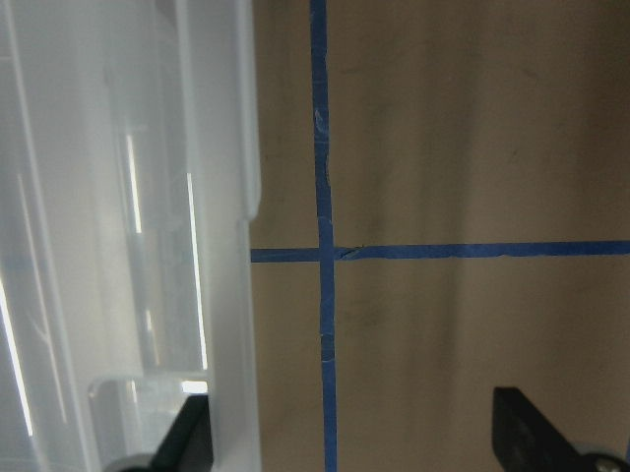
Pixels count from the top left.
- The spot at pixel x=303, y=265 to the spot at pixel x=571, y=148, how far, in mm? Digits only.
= 190
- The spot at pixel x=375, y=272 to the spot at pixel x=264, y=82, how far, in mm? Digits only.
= 146
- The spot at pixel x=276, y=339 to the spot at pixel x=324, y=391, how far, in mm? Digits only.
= 56
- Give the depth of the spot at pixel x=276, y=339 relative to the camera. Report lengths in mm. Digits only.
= 335
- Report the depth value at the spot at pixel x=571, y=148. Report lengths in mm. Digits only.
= 293
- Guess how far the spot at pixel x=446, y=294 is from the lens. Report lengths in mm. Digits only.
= 322
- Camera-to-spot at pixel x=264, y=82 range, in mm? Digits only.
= 285
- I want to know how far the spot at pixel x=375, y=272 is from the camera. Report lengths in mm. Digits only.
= 319
